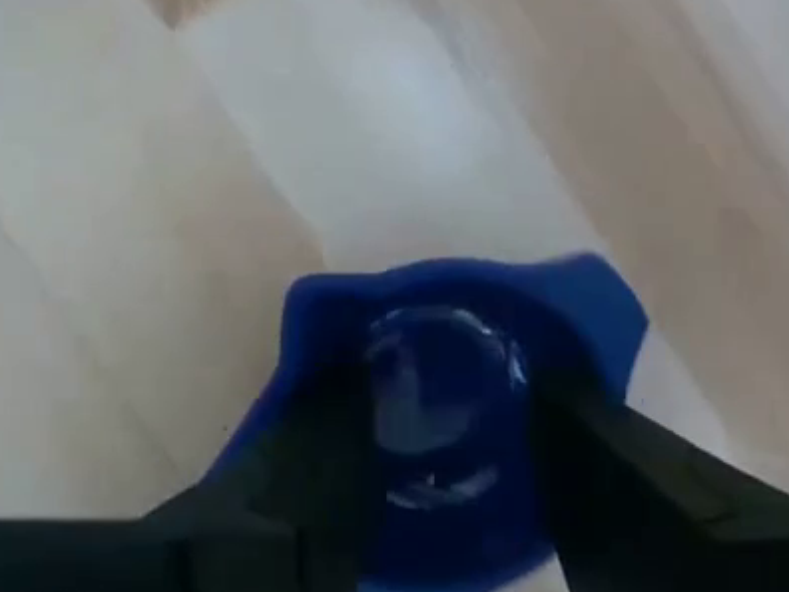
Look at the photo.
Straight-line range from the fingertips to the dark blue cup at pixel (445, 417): 11 mm.
